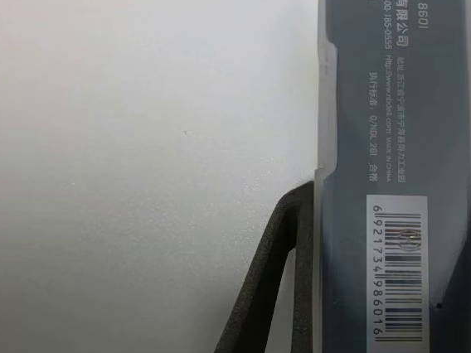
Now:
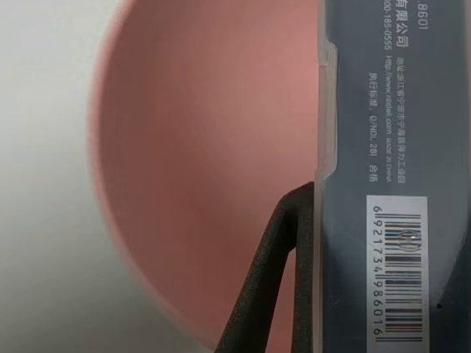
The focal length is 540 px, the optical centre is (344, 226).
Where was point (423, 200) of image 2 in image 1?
moved
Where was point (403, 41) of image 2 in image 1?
moved
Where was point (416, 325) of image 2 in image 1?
moved
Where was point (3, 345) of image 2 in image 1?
out of view
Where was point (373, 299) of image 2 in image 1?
moved
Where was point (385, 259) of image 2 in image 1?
moved
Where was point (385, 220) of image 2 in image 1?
moved
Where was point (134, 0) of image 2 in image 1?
out of view
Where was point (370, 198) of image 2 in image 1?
moved
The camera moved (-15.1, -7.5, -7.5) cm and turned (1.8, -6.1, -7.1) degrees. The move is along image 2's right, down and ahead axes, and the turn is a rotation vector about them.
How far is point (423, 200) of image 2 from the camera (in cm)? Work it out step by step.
Match in image 1: it moved, so can't triangulate
Depth ≈ 10.9 cm
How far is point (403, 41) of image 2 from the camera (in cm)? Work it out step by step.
Match in image 1: it moved, so can't triangulate
Depth ≈ 11.3 cm
